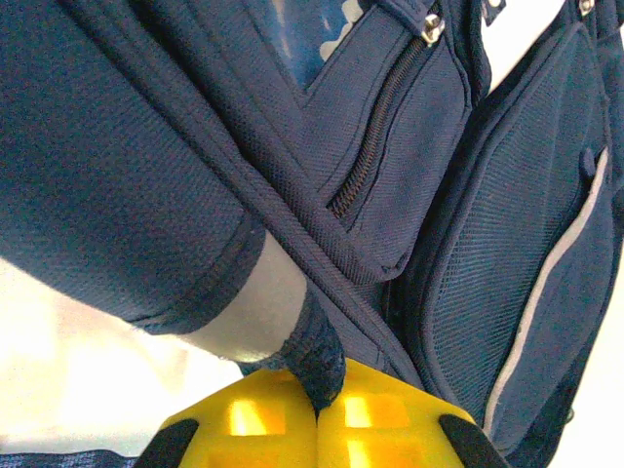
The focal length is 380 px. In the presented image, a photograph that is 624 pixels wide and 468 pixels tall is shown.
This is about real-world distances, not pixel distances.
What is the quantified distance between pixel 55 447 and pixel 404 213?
16.3cm

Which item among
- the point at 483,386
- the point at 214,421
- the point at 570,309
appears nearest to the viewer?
the point at 214,421

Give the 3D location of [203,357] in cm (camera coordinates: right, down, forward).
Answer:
(-5.2, 5.8, 18.0)

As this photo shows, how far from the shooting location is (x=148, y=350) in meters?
0.163

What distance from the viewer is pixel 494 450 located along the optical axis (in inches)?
2.15

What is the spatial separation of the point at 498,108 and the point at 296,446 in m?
0.178

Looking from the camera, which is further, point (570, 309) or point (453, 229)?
point (570, 309)

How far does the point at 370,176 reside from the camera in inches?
5.37

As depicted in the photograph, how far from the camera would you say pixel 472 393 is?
7.08 inches

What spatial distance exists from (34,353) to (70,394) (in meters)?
0.022

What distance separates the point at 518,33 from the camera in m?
0.194

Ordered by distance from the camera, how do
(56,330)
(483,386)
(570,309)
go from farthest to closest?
(570,309) > (483,386) > (56,330)

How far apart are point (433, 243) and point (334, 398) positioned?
4.11 inches

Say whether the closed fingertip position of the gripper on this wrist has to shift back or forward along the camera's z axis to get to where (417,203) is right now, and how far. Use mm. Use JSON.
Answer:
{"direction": "forward", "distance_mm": 58}

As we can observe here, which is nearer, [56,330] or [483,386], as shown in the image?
[56,330]

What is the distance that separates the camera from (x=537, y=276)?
0.219 m

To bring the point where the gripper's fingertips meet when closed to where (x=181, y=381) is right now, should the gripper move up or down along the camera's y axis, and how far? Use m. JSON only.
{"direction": "down", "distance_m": 0.033}

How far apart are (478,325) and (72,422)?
0.585ft

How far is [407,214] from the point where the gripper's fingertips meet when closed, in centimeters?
7.7

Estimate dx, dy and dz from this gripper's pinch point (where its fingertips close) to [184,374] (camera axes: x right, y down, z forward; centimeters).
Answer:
(-6.0, 3.0, 8.2)

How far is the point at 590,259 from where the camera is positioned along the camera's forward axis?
0.261m

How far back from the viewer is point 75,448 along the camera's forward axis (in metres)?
0.152

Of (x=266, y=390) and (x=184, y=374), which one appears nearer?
(x=266, y=390)

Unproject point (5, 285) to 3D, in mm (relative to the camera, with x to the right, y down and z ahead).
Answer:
(-104, 18, 129)

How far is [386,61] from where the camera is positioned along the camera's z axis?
14.6 cm

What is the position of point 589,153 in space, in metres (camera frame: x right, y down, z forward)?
(0.188, -0.054, 0.257)

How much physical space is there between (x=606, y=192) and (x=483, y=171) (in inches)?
6.64
